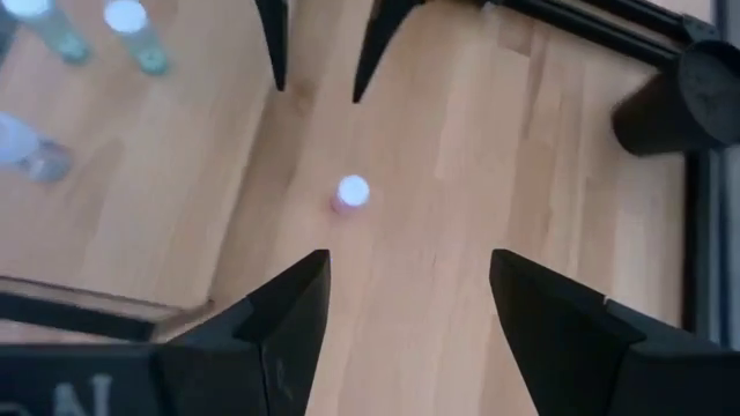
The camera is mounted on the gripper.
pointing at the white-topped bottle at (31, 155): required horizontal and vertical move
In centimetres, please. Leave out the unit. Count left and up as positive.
23.6, 0.1
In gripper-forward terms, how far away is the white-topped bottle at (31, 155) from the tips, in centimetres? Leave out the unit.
14.4
